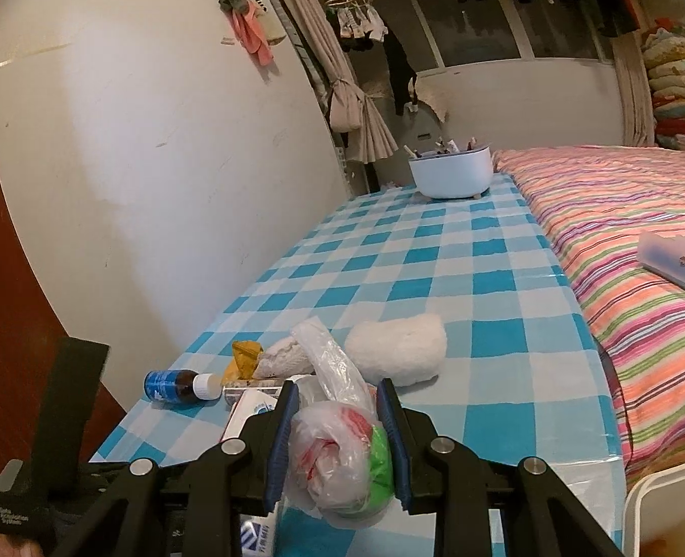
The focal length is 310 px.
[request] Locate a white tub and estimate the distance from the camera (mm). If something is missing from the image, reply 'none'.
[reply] x=449, y=173, 661 mm
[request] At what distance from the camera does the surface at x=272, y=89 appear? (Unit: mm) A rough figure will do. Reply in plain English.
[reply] 1105 mm or so.
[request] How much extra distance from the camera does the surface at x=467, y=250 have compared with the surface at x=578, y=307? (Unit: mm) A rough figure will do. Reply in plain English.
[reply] The gap is 195 mm.
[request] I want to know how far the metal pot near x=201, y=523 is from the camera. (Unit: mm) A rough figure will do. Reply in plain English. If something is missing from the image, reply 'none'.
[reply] none
